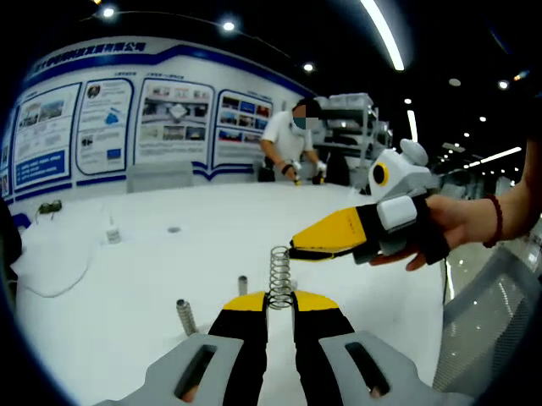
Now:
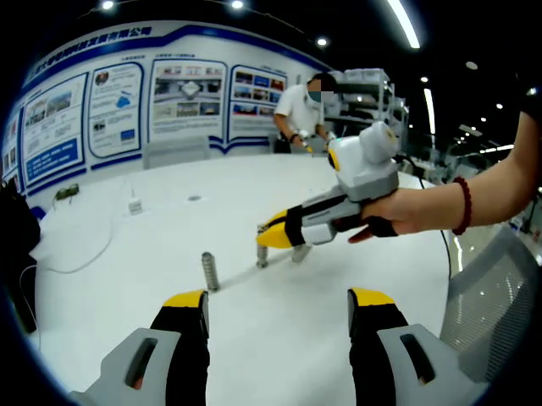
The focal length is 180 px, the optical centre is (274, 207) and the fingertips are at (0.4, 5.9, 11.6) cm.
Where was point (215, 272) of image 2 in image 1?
[191, 319]
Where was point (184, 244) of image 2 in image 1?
[160, 283]
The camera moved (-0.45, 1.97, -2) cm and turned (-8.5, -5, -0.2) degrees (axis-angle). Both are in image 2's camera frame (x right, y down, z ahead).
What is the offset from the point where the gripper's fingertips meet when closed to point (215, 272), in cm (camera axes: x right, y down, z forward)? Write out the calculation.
Same point in image 1: (191, 319)
Lens distortion: too large to triangulate
Estimated depth ≈ 20.1 cm
Right of the camera ≈ -7.3 cm
Down from the camera ≈ 8.0 cm
Offset = (right, down, depth) - fingertips = (-7.3, 8.0, 20.1) - (0.4, 5.9, 11.6) = (-7.7, 2.1, 8.5) cm
Between the fingers? no
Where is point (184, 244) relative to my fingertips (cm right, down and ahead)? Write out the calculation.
Same point in image 1: (160, 283)
Lens distortion: too large to triangulate
Estimated depth ≈ 28.4 cm
Right of the camera ≈ -16.0 cm
Down from the camera ≈ 6.7 cm
Offset = (right, down, depth) - fingertips = (-16.0, 6.7, 28.4) - (0.4, 5.9, 11.6) = (-16.4, 0.8, 16.8) cm
Between the fingers? no
